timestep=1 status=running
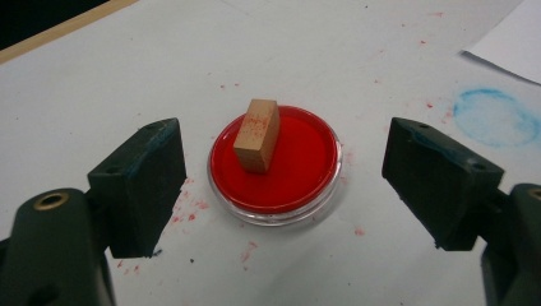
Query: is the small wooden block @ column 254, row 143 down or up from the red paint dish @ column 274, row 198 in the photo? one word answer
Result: Up.
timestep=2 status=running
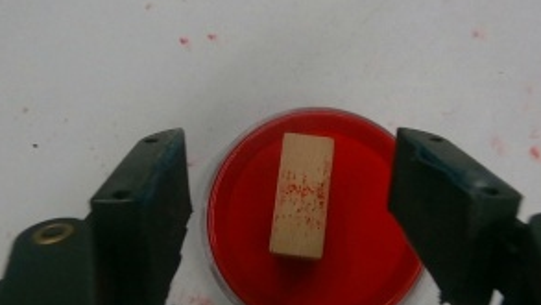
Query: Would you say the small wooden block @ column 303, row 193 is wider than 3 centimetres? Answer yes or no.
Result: No.
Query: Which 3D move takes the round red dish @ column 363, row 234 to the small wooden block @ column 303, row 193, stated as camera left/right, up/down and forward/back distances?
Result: 2.2 centimetres to the left, 1.4 centimetres up, 2.1 centimetres back.
